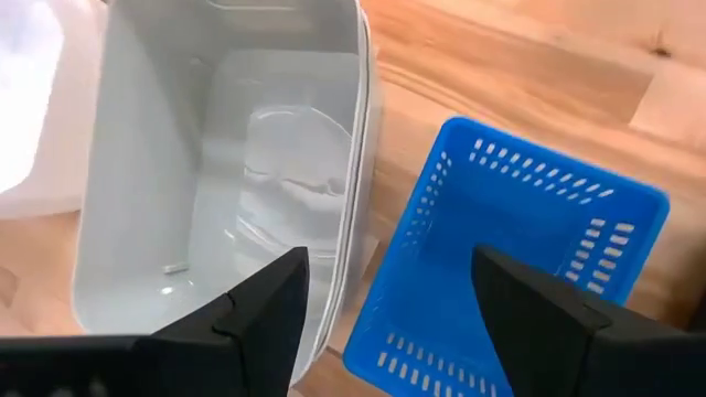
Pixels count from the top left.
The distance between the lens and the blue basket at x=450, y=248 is 9.8 inches.
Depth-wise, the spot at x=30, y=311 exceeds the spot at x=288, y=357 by 10.0 inches.
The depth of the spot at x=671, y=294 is 8.7 inches.
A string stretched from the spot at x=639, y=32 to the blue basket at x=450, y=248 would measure 7.2 inches.
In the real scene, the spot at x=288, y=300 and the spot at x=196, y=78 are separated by 10.1 inches, point to point.
